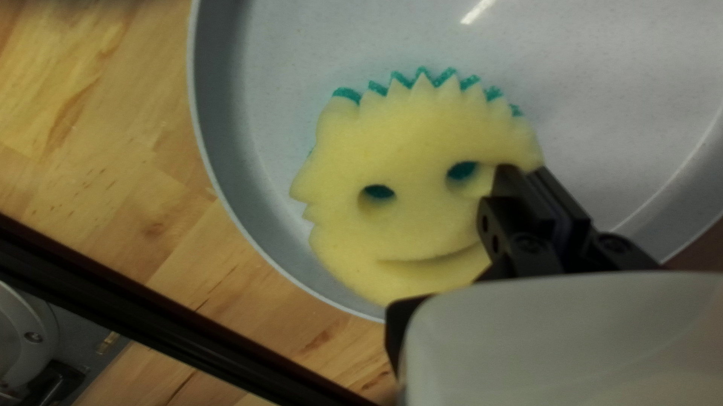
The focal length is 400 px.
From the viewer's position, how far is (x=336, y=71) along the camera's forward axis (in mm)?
172

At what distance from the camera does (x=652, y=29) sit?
16.7cm

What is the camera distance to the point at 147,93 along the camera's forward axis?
0.176 m

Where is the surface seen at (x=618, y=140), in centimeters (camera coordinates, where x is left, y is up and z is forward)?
(-12.6, 2.9, 19.3)

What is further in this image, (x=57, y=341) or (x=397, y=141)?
(x=57, y=341)

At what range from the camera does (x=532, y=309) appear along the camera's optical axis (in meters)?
0.072

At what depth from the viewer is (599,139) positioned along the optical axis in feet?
0.633

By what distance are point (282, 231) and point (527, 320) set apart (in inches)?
5.91

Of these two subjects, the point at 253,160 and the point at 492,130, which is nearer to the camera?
the point at 492,130

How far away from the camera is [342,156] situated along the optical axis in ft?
0.475

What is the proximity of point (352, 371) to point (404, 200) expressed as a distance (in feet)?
0.587

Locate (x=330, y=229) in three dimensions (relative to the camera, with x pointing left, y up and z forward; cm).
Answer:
(1.1, -1.2, 16.2)

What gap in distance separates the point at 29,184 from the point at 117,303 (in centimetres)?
7.4

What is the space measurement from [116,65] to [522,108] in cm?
17.9

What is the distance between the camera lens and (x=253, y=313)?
250 mm

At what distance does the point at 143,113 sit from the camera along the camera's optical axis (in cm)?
18.1

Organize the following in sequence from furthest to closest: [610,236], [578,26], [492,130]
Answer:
[578,26]
[492,130]
[610,236]

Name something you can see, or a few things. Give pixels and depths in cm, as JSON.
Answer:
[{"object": "grey plate", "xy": [287, 53], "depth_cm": 16.7}]
